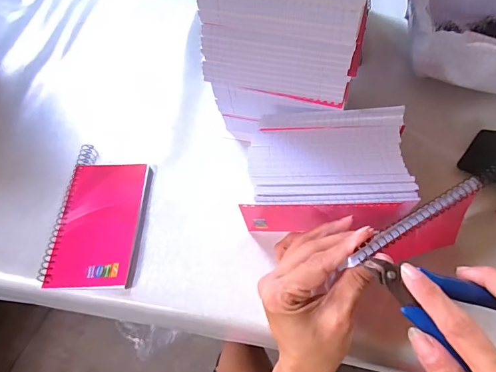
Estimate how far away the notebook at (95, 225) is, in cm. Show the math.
Opposite edges: (92, 146), (44, 289)
True span ≈ 16.0 cm
Span in pixels = √((92 - 44)² + (289 - 146)²) = 151 px
Focal length ≈ 380 px
Depth = focal length · true span / span in pixels = 380 · 16.0 / 151 = 40.3 cm
